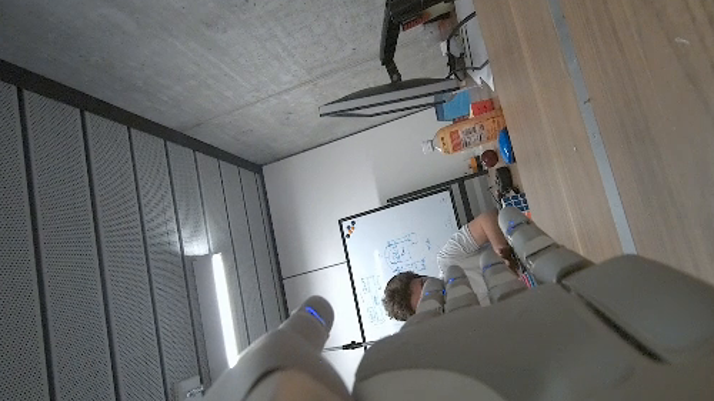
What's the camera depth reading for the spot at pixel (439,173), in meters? 2.25 meters
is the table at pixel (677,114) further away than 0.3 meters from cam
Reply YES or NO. NO
